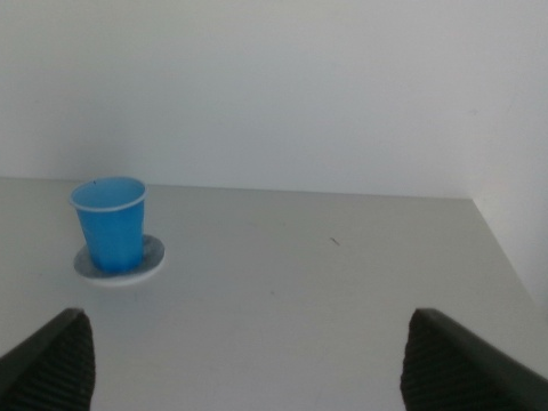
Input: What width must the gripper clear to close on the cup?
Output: Looks like 5.5 centimeters.
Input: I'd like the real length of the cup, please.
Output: I make the cup about 9.2 centimeters.
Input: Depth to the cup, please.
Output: Roughly 48.9 centimeters from the viewpoint.
